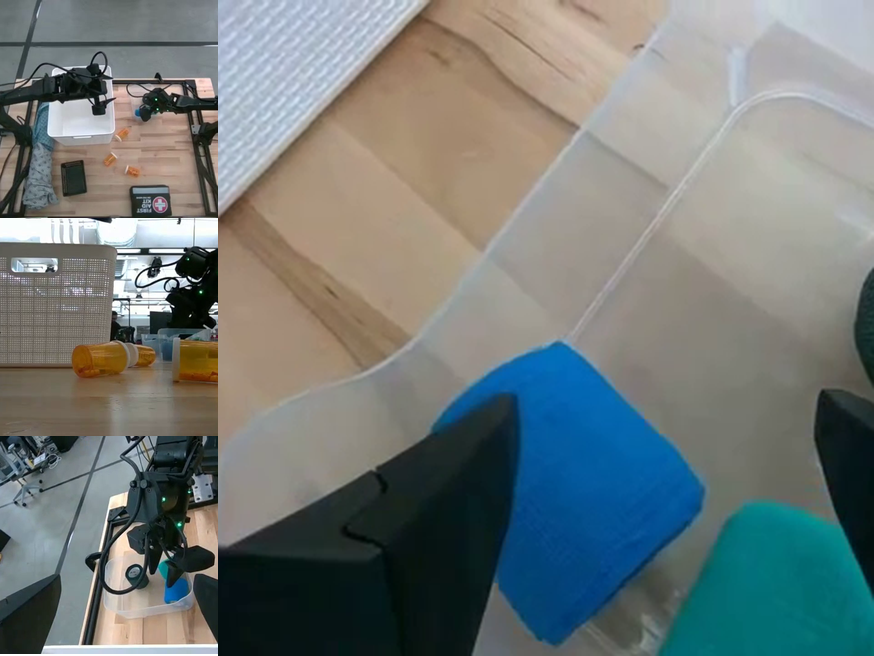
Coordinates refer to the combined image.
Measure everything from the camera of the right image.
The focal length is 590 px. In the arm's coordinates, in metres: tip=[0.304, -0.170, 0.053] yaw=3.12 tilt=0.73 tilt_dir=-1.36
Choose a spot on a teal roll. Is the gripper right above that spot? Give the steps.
Teal roll: pixel (788, 584)
Spot straight below the gripper: (710, 465)
Error right in the picture ≈ 0.019 m
Error up in the picture ≈ -0.030 m
Picture right, in the arm's axes = (cos(yaw), sin(yaw)) = (cos(3.12), sin(3.12)) = (-1.000, 0.022)
Picture up, in the arm's axes = (-sin(yaw), cos(yaw)) = (-0.022, -1.000)
Move = error right × picture right + error up × picture up = 0.019 × (-1.000, 0.022) + (-0.030) × (-0.022, -1.000) = (-0.018, 0.030) m
New position = tip + move = (0.304, -0.170) + (-0.018, 0.030) = (0.286, -0.140) m
Distance to move = √((-0.018)² + 0.030²) = 0.035 m
Lined up (within 0.02 m)? 0.035 ≥ 0.02, so no
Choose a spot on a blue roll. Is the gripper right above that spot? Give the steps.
Blue roll: pixel (576, 483)
Spot straight below the gripper: (710, 465)
Error right in the picture ≈ -0.029 m
Error up in the picture ≈ -0.008 m
Picture right, in the arm's axes = (cos(yaw), sin(yaw)) = (cos(3.12), sin(3.12)) = (-1.000, 0.022)
Picture up, in the arm's axes = (-sin(yaw), cos(yaw)) = (-0.022, -1.000)
Move = error right × picture right + error up × picture up = -0.029 × (-1.000, 0.022) + (-0.008) × (-0.022, -1.000) = (0.029, 0.007) m
New position = tip + move = (0.304, -0.170) + (0.029, 0.007) = (0.333, -0.163) m
Distance to move = √(0.029² + 0.007²) = 0.030 m
Lined up (within 0.02 m)? 0.030 ≥ 0.02, so no
